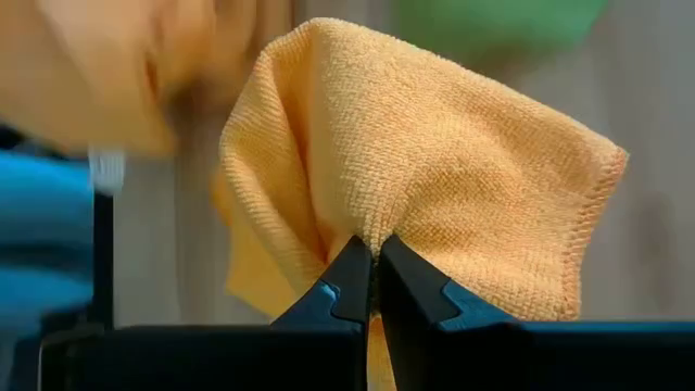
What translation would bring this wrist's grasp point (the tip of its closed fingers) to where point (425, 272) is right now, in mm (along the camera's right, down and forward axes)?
(7, -1, -31)

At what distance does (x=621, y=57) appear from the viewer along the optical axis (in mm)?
209

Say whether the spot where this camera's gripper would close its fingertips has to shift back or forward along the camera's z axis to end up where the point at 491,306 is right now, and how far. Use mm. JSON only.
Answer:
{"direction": "back", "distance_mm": 45}

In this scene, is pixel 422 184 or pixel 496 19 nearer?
pixel 422 184

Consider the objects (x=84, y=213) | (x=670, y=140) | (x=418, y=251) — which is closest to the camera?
(x=418, y=251)

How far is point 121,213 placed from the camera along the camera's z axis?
295mm

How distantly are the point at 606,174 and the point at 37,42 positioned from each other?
0.26 m

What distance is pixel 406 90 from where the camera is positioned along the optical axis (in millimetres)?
122

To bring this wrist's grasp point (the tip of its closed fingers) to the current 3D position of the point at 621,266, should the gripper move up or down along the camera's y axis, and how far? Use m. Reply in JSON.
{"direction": "down", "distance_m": 0.022}

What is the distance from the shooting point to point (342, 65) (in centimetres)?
12.1

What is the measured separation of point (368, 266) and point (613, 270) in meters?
0.19

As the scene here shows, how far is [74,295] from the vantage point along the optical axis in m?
0.28

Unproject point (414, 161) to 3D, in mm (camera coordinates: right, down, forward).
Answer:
(22, -10, 111)

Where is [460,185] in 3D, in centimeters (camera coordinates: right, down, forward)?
(3.8, -0.3, 11.6)

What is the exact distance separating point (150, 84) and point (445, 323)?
0.19m

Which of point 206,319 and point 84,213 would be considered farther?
point 84,213

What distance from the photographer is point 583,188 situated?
0.396ft

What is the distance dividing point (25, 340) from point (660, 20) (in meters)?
0.45

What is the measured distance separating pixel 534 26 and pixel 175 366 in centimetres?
24.6

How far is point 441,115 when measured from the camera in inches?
4.87

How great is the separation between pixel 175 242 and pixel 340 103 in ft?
0.72

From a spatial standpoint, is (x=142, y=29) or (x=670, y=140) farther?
(x=670, y=140)

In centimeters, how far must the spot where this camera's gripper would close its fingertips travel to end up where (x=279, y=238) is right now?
3.4

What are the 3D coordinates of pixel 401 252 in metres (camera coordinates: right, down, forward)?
(0.014, 0.015, 0.090)

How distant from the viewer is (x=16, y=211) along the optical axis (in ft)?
0.99

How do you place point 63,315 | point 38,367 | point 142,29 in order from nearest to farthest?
1. point 142,29
2. point 38,367
3. point 63,315

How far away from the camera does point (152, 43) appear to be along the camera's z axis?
0.18 meters
